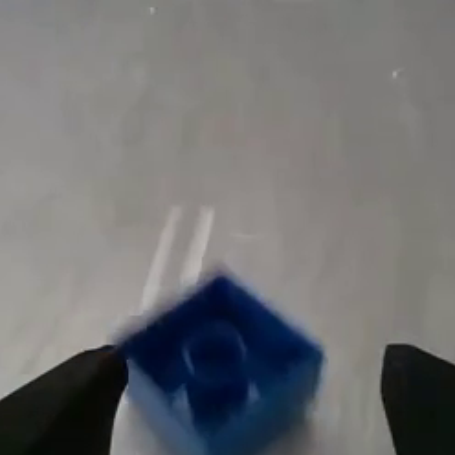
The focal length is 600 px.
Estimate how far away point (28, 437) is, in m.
0.070
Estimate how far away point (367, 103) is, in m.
0.223
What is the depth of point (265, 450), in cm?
13.2
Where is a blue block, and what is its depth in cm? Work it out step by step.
Pixel: (222, 366)
Opposite edges: (171, 307), (275, 436)
Size in pixels = √((275 − 171)² + (436 − 307)²) = 166 px
Real size ≈ 3.6 cm
Distance = focal length × real size / size in pixels = 600 × 3.6 / 166 = 13.0 cm
